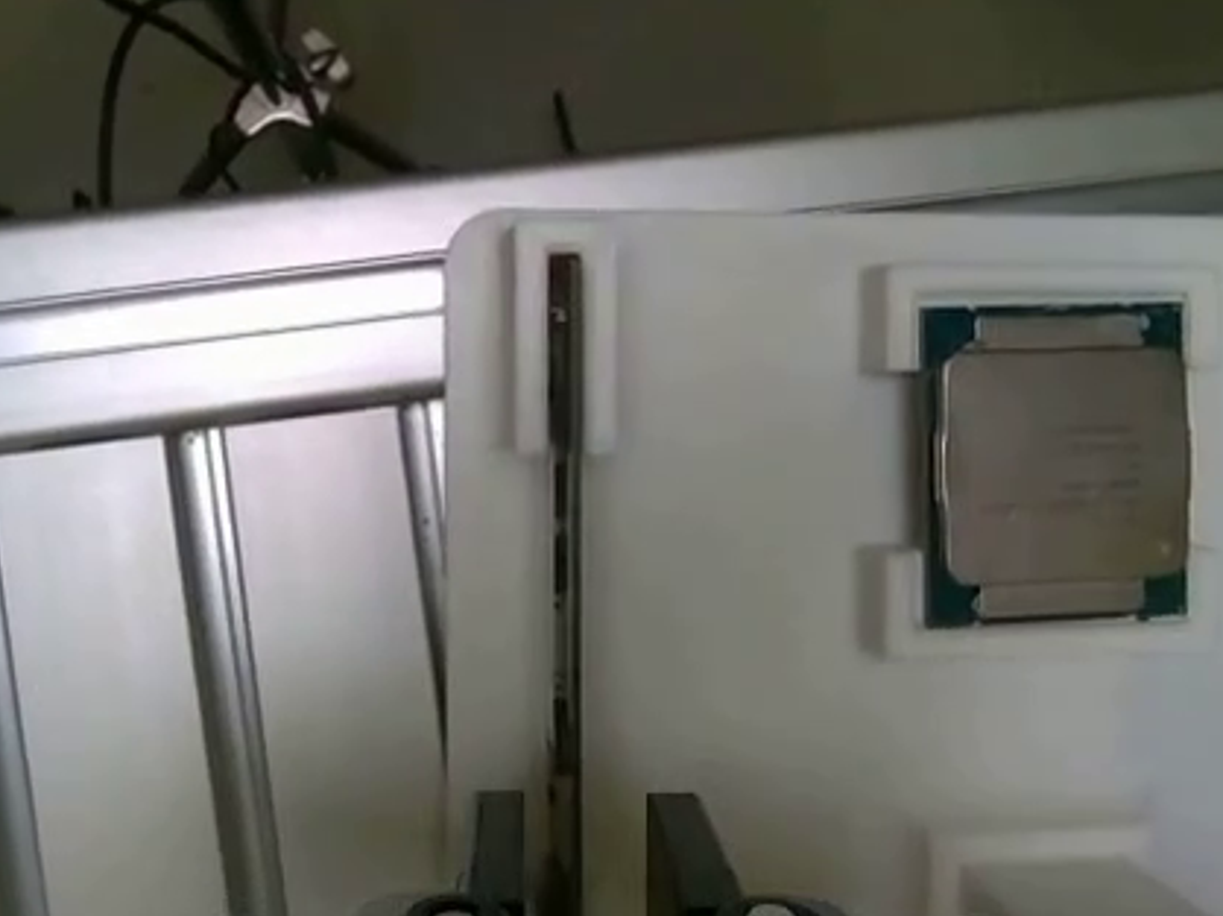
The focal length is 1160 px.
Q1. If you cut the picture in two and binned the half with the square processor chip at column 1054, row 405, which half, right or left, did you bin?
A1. Right.

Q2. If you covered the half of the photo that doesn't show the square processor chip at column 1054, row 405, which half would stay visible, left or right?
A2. Right.

